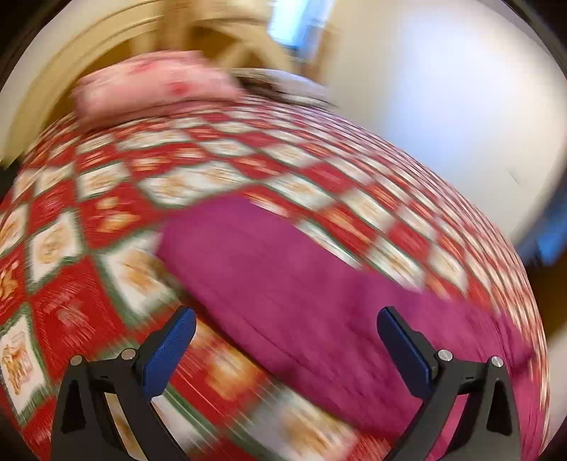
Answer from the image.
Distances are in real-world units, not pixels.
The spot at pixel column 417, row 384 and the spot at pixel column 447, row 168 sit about 2.154 m from each other.
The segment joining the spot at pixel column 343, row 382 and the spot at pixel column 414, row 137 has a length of 2.098 m.
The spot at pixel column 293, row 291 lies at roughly 0.188 m from the camera.
